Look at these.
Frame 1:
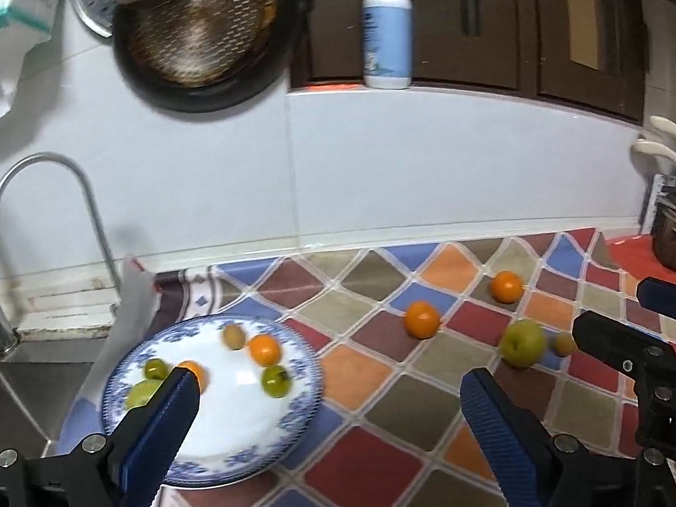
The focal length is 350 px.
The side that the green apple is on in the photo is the right.
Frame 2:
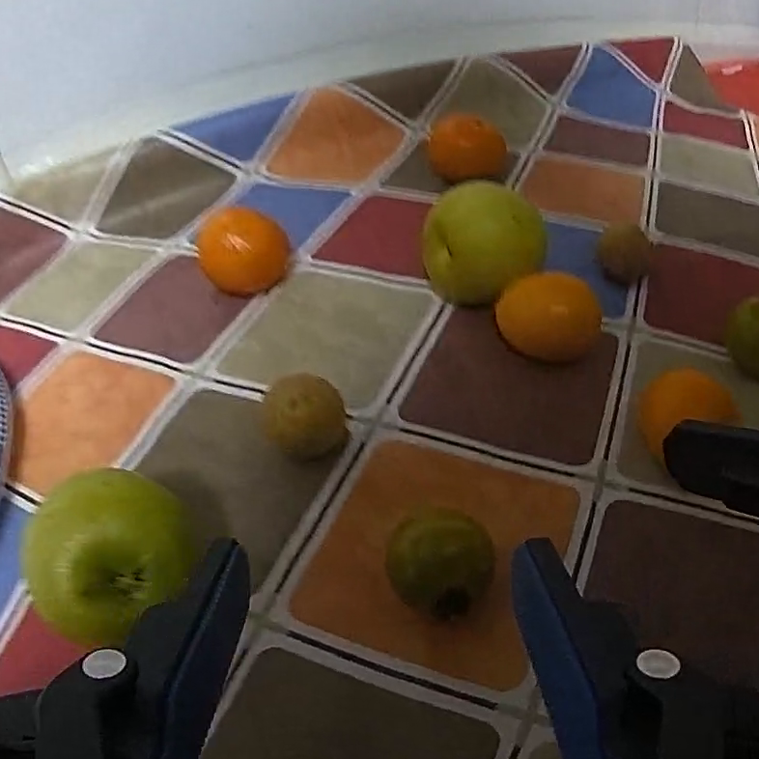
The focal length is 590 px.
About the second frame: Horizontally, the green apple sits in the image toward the left.
